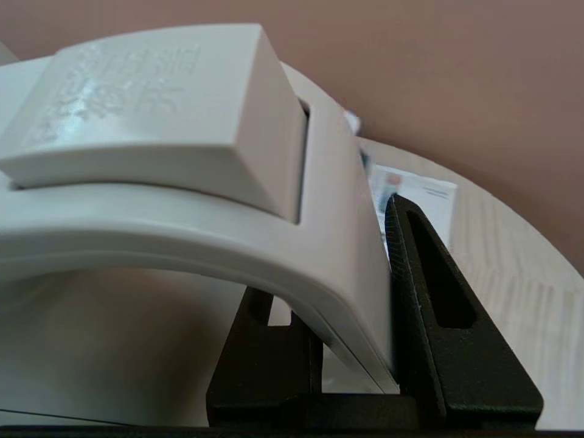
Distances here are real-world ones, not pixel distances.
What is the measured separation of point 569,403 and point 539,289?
10.4cm

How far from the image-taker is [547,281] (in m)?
0.374

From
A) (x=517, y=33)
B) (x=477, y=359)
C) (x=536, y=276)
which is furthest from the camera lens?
(x=536, y=276)

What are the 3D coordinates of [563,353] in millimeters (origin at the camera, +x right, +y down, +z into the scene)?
(246, 122, 334)

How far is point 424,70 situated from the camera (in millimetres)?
361

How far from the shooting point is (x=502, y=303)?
0.361m

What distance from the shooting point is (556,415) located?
30.7 centimetres

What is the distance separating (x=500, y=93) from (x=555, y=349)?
9.54 inches

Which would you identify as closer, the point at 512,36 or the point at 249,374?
the point at 249,374

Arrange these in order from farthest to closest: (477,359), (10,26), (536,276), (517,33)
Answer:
(10,26) → (536,276) → (517,33) → (477,359)

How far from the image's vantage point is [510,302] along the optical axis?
36.1cm

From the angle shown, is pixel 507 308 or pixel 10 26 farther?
pixel 10 26

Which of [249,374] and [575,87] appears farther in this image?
[575,87]

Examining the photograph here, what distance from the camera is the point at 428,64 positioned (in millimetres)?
354

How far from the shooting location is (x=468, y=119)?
392 mm

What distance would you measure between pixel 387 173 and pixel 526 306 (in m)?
0.196

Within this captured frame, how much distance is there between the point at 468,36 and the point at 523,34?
4.3 cm

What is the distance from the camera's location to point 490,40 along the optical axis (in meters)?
0.321

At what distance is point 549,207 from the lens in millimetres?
469

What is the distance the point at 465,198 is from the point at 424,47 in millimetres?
173

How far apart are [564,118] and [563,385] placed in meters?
0.249

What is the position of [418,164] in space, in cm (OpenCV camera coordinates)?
(14.9, -6.4, 45.0)

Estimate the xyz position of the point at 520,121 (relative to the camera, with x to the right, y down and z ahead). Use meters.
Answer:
(0.230, -0.098, 0.377)
